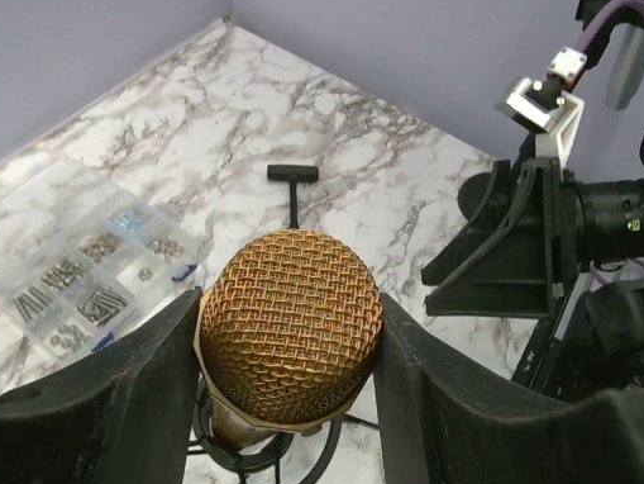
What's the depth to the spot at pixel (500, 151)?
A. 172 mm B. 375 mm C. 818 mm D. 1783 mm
C
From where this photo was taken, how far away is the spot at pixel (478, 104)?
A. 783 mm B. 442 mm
A
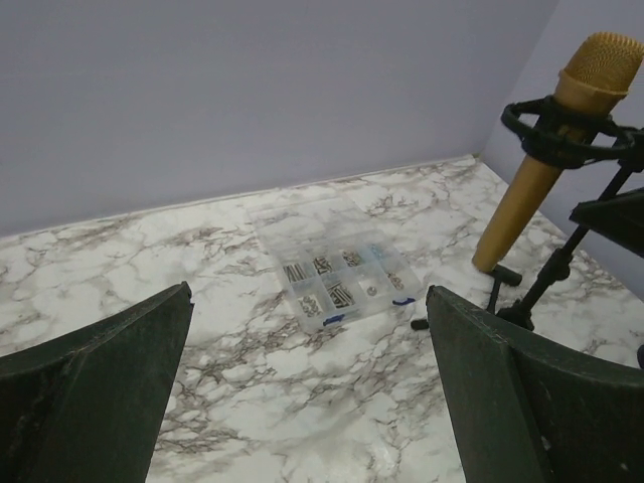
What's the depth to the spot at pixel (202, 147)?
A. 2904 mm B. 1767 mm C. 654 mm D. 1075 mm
C
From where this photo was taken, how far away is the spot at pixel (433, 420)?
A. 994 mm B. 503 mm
B
